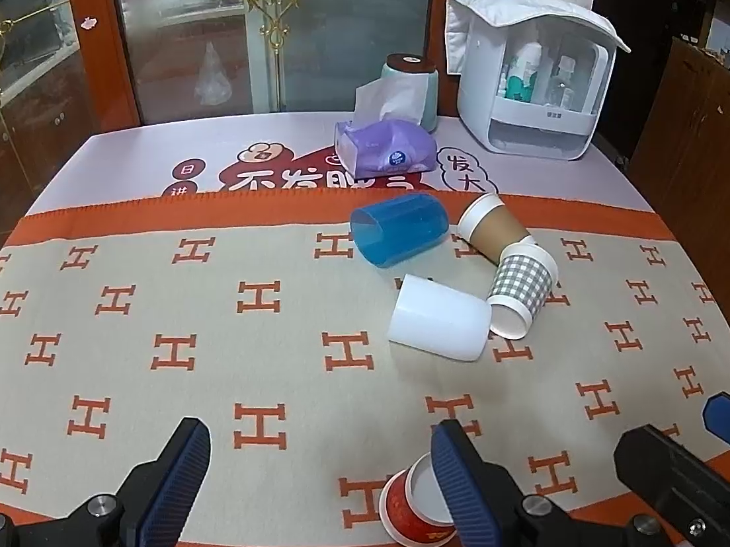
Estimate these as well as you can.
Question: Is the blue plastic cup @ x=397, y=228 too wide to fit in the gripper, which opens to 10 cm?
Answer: no

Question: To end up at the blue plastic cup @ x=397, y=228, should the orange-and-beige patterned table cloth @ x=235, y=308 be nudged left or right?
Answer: right

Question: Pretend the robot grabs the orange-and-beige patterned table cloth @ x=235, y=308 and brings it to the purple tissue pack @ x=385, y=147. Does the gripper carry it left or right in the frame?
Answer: right

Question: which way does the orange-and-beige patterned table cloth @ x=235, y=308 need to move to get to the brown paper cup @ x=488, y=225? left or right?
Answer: right

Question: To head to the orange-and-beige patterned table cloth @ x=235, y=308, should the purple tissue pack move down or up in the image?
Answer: down

